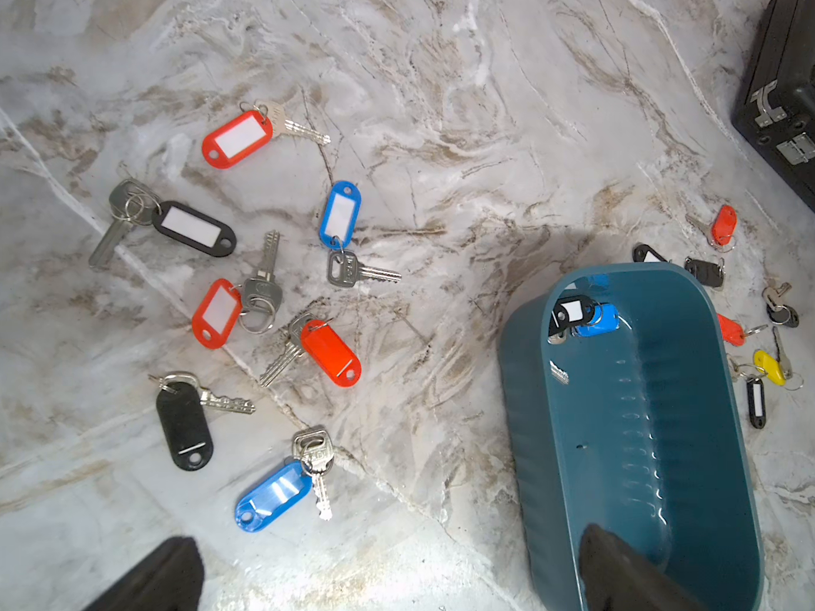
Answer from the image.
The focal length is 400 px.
> Give an estimate of the overall length of the black-tagged key located at (180, 402). Reply in plain English.
close to 4.9 centimetres
> How far off is the blue-tagged key located at (286, 487) from whoever took this picture? Reply in plain English.
Depth: 24.1 centimetres.
> I'm trying to tell which is farther from the camera, the black-tagged key located at (180, 402) or the silver key located at (348, 269). Reply in plain English.
The silver key, it's more distant.
